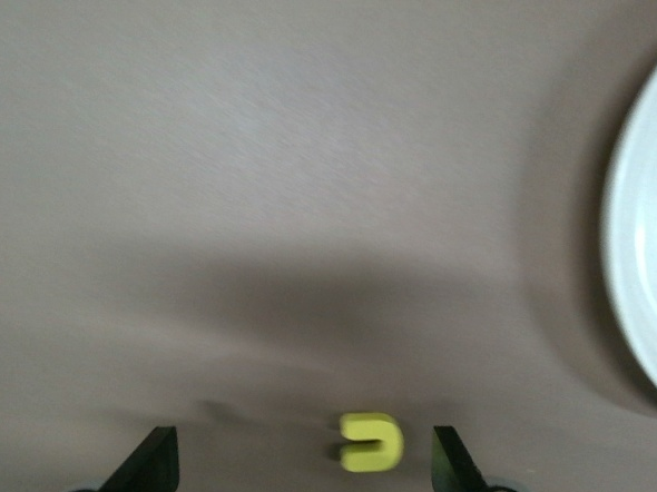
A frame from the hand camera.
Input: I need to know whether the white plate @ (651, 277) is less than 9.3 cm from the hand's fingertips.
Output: no
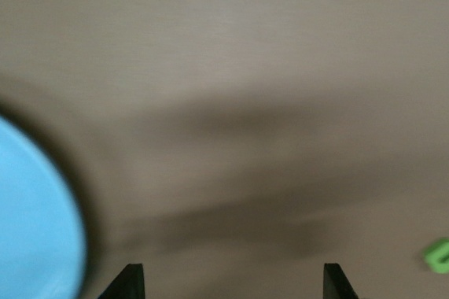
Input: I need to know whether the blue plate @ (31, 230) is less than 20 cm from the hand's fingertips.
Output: yes
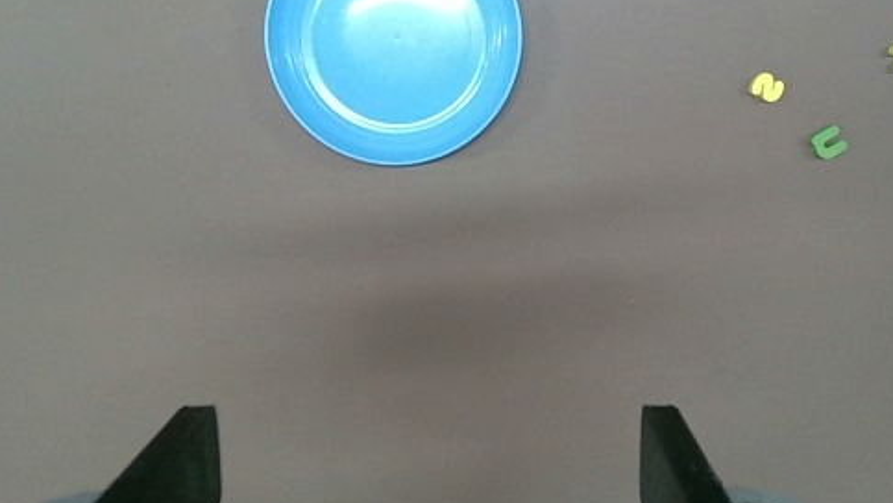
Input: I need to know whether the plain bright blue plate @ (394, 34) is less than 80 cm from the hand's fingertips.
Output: yes
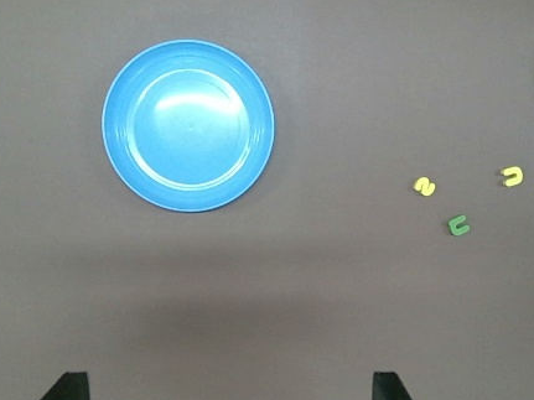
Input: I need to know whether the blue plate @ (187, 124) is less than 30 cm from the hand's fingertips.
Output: no
